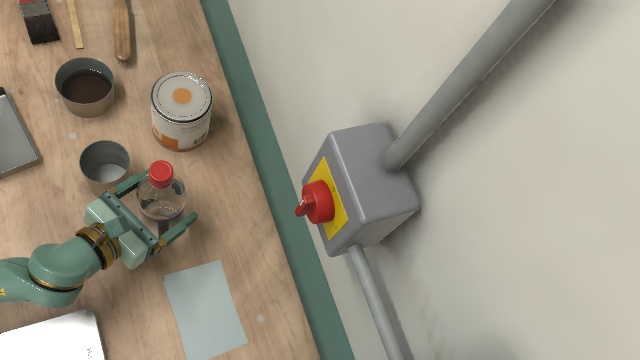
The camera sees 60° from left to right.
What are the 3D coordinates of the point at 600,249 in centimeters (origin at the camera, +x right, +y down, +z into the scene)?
(17.8, 4.4, 35.2)

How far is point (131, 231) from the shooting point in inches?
32.57

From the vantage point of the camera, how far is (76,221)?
3.174 feet

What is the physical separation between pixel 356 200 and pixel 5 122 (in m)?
0.78

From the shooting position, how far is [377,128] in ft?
1.83

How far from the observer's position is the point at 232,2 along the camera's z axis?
99.2 centimetres

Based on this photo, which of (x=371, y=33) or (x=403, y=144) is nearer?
(x=403, y=144)

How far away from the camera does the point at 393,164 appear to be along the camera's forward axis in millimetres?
522

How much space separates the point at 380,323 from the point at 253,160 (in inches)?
23.62

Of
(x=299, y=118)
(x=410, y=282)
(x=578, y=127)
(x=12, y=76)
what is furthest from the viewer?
(x=12, y=76)

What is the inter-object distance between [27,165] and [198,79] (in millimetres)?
332

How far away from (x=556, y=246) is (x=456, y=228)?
118mm

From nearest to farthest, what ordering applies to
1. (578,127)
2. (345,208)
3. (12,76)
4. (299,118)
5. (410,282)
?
(578,127)
(345,208)
(410,282)
(299,118)
(12,76)

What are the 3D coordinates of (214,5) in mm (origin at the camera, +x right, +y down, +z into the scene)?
(-211, -349, 1109)

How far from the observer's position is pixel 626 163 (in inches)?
12.60

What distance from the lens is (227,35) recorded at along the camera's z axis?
3.507ft

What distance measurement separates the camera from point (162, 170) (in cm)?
78.3

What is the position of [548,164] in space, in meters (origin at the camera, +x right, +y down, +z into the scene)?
(0.155, -0.011, 0.376)

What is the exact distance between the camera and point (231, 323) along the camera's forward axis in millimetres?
965

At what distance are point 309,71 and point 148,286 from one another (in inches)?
19.10

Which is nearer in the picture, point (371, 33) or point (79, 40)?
point (371, 33)

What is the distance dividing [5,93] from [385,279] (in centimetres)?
79.8

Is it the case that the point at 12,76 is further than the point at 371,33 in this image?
Yes
